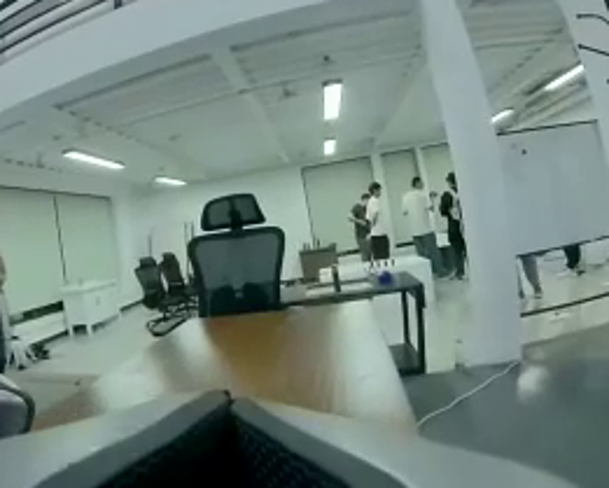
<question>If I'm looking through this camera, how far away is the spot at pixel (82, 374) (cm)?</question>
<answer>313</answer>
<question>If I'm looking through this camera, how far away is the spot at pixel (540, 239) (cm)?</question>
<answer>235</answer>
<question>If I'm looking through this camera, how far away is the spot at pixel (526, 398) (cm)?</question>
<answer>154</answer>
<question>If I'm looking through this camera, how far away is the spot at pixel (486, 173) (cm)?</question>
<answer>192</answer>
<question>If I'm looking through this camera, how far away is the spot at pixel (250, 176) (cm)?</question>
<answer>514</answer>
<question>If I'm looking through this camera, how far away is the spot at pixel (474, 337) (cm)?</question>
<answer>207</answer>
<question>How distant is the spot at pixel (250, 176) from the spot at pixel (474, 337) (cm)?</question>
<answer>390</answer>
